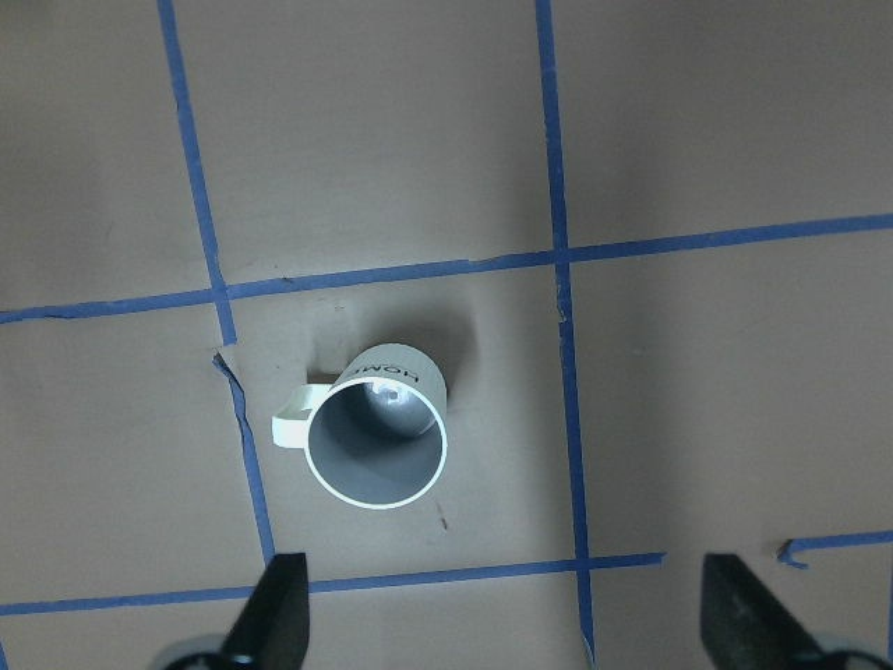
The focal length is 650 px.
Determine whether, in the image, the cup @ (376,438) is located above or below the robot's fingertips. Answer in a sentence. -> In the image, the cup @ (376,438) is above the robot's fingertips.
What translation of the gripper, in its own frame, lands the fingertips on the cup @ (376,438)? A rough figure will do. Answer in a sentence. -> Move 7 centimeters to the left, 5 centimeters down and 30 centimeters forward.
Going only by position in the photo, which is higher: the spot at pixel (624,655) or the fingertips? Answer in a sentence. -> The fingertips are higher in the photo.
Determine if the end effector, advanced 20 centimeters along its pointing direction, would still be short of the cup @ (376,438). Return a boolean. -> True
